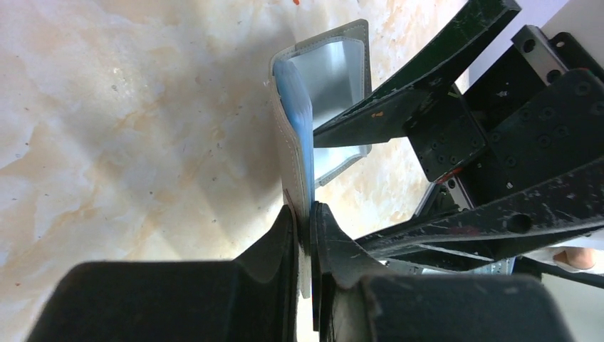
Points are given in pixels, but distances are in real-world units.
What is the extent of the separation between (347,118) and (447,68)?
0.192 ft

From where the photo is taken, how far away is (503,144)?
0.155m

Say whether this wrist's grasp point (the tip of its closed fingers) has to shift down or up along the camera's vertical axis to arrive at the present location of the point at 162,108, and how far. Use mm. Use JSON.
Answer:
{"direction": "up", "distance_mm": 51}

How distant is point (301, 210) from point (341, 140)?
0.080m

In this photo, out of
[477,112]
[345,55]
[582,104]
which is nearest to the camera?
[582,104]

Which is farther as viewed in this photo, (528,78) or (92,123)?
(528,78)

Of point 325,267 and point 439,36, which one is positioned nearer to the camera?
point 325,267

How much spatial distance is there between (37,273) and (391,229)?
0.500 ft

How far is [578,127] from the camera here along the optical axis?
127 millimetres

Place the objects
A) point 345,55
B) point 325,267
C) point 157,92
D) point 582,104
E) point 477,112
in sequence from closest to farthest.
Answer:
point 325,267 → point 582,104 → point 157,92 → point 477,112 → point 345,55

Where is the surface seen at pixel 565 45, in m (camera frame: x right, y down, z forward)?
(0.119, -0.058, 0.140)

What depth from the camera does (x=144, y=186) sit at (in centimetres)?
15.2

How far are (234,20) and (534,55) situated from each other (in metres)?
0.159

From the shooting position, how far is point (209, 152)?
0.178 m

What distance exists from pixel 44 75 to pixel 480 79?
21.2 centimetres

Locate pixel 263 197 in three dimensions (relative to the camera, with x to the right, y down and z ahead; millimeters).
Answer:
(-31, 18, 216)

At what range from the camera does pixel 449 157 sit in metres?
0.186

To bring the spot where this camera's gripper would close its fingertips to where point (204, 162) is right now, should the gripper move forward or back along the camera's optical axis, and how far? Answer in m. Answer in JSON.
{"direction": "forward", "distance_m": 0.027}

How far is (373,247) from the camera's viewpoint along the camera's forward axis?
0.149 metres

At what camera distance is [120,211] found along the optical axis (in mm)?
144

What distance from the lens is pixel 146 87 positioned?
0.480 feet

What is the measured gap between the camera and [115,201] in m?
0.142

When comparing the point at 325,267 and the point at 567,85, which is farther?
the point at 567,85

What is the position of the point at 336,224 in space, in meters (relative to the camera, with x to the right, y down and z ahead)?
(0.012, 0.021, 0.121)

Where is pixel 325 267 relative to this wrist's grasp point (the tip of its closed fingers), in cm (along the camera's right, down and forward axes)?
(0.5, 0.6, -6.8)

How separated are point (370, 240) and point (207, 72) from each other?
0.125 metres

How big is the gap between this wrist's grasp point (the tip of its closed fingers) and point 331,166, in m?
0.096
